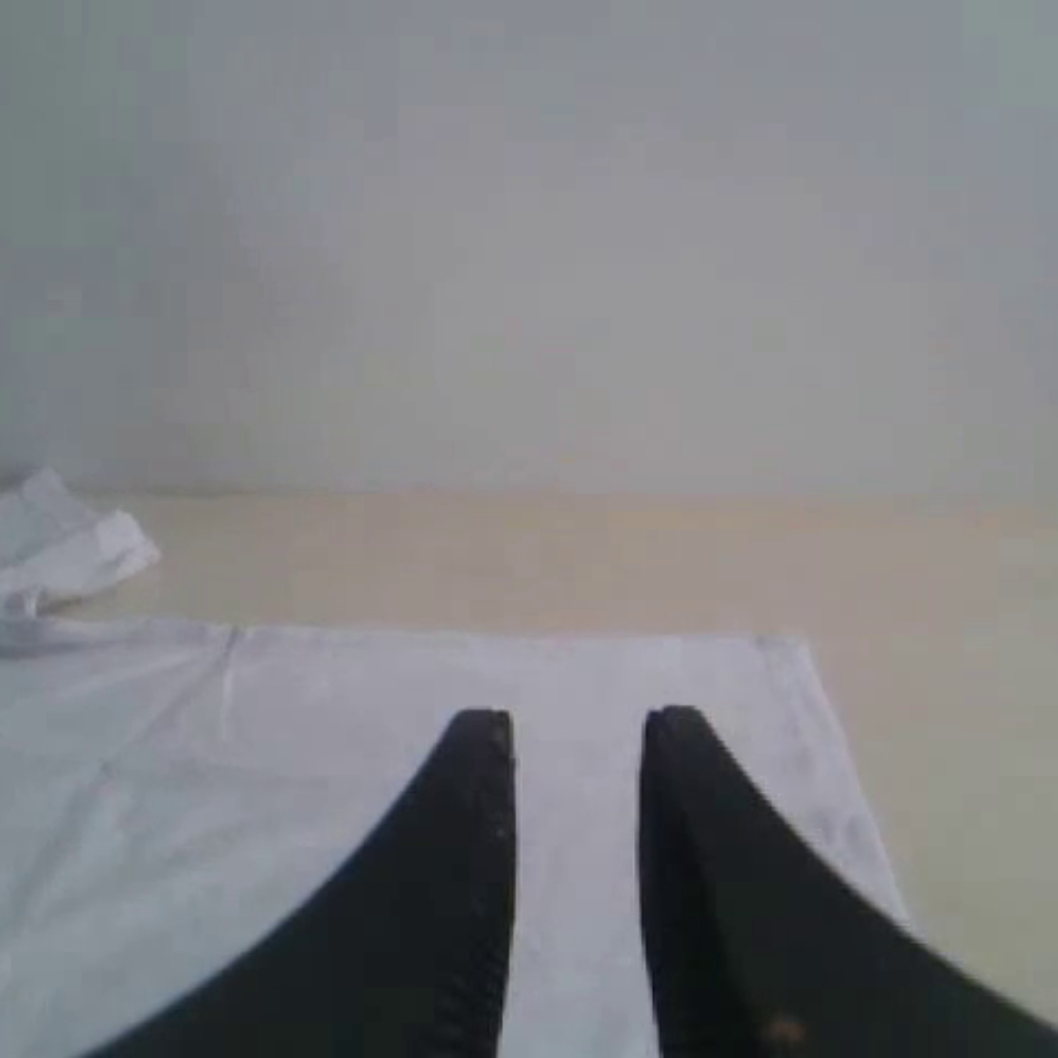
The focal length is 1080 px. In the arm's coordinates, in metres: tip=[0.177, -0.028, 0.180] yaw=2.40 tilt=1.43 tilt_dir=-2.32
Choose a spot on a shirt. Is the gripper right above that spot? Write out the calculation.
Shirt: pixel (311, 770)
Spot straight below the gripper: below the picture
Gap right in the picture ≈ -0.101 m
Gap up in the picture ≈ 0.256 m
Picture right, in the arm's axes = (cos(yaw), sin(yaw)) = (cos(2.40), sin(2.40)) = (-0.737, 0.675)
Picture up, in the arm's axes = (-sin(yaw), cos(yaw)) = (-0.675, -0.737)
Move = gap right × picture right + gap up × picture up = -0.101 × (-0.737, 0.675) + 0.256 × (-0.675, -0.737) = (-0.098, -0.257) m
New position = tip + move = (0.177, -0.028) + (-0.098, -0.257) = (0.079, -0.285) m
Distance to move = √((-0.098)² + (-0.257)²) = 0.275 m
Lined up (within 0.02 m)? 0.275 ≥ 0.02, so no
